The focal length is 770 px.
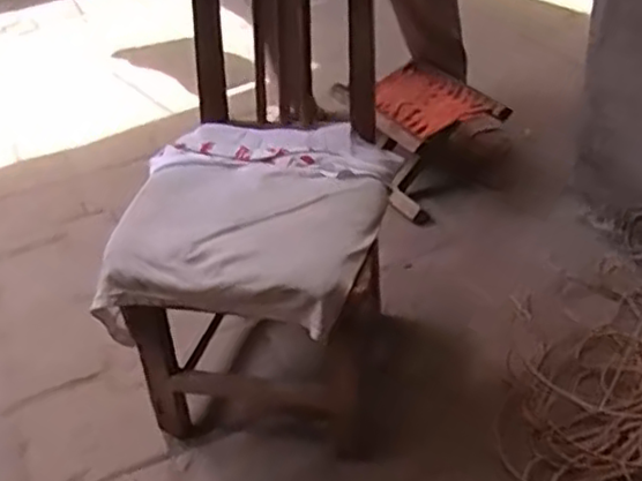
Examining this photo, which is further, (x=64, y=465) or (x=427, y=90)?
(x=427, y=90)

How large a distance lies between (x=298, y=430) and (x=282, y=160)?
0.377 m

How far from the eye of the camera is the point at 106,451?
1.144 metres

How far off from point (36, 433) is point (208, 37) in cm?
66.6

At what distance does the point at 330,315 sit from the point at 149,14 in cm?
197.1

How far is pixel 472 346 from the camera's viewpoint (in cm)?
122.9

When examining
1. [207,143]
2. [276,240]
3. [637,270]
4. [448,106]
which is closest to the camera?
[276,240]

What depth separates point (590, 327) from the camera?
49.38 inches

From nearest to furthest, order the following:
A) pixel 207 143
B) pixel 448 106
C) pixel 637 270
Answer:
1. pixel 207 143
2. pixel 637 270
3. pixel 448 106

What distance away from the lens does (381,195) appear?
1.019 meters

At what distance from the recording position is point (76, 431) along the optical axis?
1177 mm

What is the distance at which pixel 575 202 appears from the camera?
148.5cm

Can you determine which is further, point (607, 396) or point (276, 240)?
point (607, 396)

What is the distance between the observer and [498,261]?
4.658ft

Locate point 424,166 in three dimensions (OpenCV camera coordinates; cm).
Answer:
(20.9, -15.2, 158.9)

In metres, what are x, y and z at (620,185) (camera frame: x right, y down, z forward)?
(0.500, -0.095, 1.335)

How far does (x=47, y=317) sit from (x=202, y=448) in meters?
0.487

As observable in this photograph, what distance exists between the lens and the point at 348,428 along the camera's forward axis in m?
1.076

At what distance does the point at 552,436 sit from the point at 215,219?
0.551m

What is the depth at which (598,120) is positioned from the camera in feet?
4.293

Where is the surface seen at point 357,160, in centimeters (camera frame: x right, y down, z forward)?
(4.8, -10.9, 105.4)

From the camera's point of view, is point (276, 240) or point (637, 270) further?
point (637, 270)

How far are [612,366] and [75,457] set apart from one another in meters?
0.801
